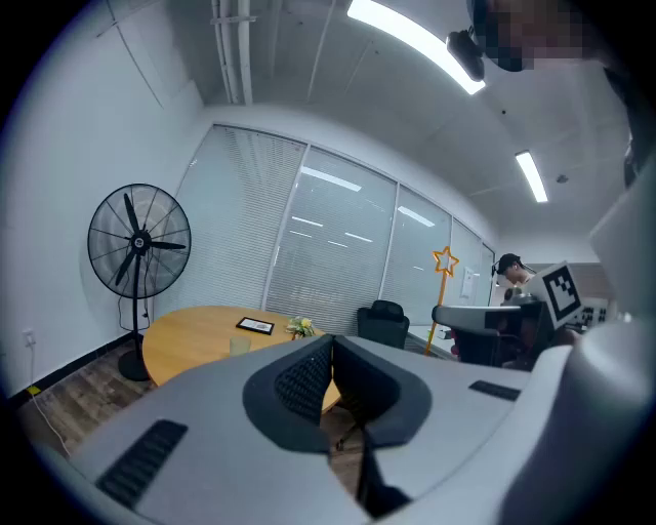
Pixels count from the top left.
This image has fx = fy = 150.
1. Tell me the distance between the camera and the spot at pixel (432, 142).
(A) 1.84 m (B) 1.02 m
(A)
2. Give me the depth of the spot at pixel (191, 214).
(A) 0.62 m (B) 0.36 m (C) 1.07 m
(C)
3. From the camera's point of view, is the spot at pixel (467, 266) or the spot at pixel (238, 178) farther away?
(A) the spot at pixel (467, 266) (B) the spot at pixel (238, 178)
(A)
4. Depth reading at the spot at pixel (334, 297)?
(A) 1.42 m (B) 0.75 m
(A)
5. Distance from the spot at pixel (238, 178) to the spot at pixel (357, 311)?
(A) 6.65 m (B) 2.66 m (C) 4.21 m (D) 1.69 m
(D)
